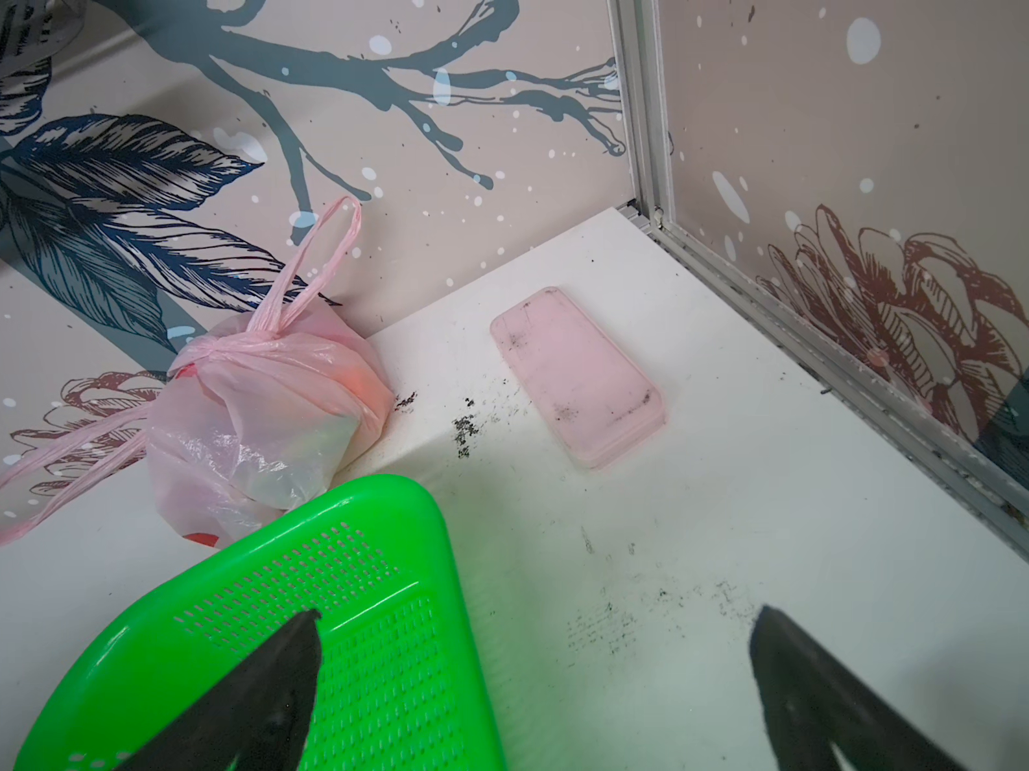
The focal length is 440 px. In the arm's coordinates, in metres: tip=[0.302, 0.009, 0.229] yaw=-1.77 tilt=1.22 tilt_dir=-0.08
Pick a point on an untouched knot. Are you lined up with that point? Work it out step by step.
Untouched knot: pixel (257, 340)
Going straight down, the gripper lands at: (655, 736)
Gap right in the picture: about -0.295 m
Gap up in the picture: about 0.275 m
Picture right, in the arm's axes = (cos(yaw), sin(yaw)) = (cos(-1.77), sin(-1.77)) = (-0.198, -0.980)
Picture up, in the arm's axes = (-sin(yaw), cos(yaw)) = (0.980, -0.198)
Move = gap right * picture right + gap up * picture up = -0.295 * (-0.198, -0.980) + 0.275 * (0.980, -0.198) = (0.328, 0.235) m
Goal = tip + move = (0.302, 0.009) + (0.328, 0.235) = (0.630, 0.244) m
Distance to move = sqrt(0.328^2 + 0.235^2) = 0.403 m
Lined up (within 0.02 m)? 0.403 >= 0.02, so no
